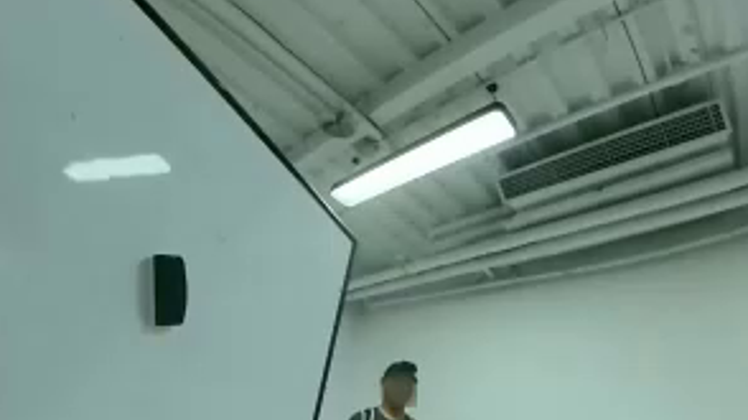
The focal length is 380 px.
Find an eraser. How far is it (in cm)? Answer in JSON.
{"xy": [166, 286], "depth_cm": 55.6}
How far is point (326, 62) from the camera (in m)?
1.802
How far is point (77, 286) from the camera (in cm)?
44.5
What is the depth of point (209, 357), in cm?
62.4
